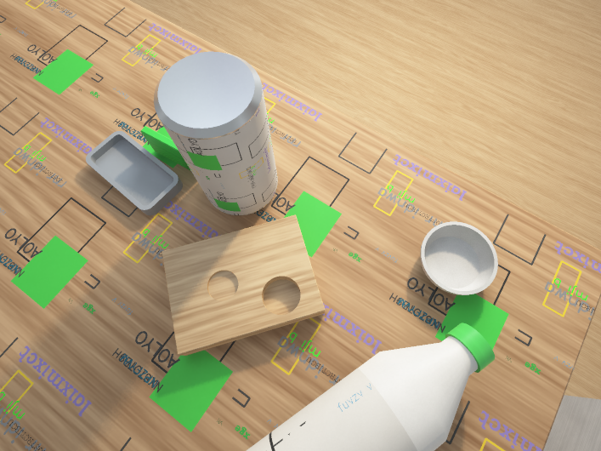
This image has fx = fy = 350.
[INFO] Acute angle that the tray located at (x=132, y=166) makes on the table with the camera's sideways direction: 40 deg
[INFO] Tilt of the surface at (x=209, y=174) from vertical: 0 deg
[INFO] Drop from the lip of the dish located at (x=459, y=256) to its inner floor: 1.4 cm
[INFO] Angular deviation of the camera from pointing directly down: 21 deg
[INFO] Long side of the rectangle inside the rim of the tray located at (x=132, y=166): 7.8 cm
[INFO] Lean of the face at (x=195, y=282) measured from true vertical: 90 deg
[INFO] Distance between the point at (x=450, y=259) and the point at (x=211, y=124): 21.4 cm
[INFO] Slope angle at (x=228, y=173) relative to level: 90 deg
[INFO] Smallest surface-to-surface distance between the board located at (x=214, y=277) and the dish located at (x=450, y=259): 8.4 cm
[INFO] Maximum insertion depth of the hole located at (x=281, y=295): 1.1 cm
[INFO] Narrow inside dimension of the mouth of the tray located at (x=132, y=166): 3.5 cm
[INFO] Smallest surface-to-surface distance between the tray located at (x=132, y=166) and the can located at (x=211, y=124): 2.2 cm
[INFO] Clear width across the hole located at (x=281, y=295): 3.0 cm
